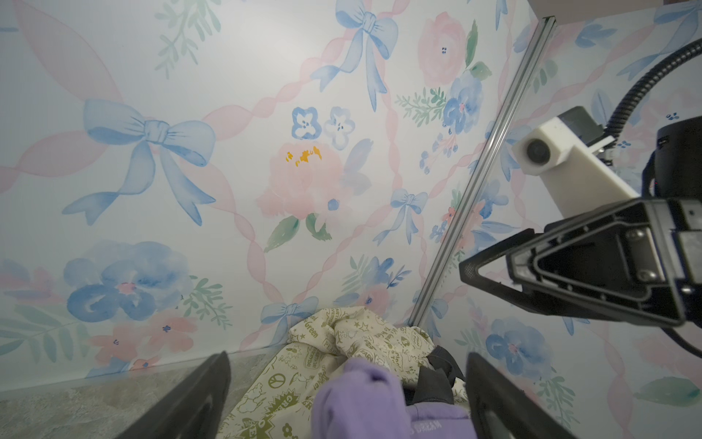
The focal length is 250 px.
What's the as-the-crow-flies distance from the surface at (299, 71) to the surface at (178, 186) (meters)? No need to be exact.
About 0.26 meters, straight-line.
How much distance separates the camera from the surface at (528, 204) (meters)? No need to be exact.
About 0.68 meters.
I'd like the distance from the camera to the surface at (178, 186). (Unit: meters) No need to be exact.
That's 0.38 meters.
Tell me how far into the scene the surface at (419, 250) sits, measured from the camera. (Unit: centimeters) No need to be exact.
Estimated at 79 centimeters.
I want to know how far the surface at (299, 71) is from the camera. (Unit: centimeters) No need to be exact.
Looks like 42 centimeters.
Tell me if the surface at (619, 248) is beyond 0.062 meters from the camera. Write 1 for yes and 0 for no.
1
